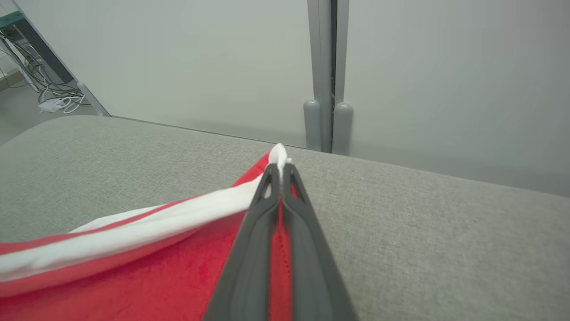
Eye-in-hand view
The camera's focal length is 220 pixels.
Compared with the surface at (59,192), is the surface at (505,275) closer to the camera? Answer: Yes.
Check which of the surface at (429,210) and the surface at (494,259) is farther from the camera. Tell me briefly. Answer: The surface at (429,210), I'd say.
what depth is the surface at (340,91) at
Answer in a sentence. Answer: The depth is 17.1 inches.
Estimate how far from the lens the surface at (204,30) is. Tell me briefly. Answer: Around 17.2 inches.
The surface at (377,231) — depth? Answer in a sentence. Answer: The camera is 6.3 inches from the surface at (377,231).
